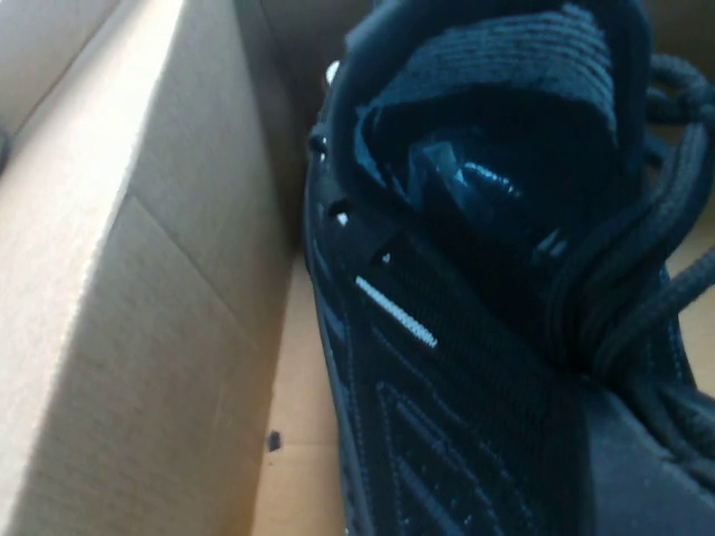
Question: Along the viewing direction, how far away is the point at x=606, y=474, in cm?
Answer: 7 cm

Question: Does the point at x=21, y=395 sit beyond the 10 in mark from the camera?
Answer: nope

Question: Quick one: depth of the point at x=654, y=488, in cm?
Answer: 7 cm

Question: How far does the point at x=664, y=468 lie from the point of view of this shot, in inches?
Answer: 3 in

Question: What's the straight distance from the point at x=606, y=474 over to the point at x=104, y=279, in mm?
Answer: 149 mm

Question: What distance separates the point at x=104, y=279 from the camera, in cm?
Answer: 18 cm

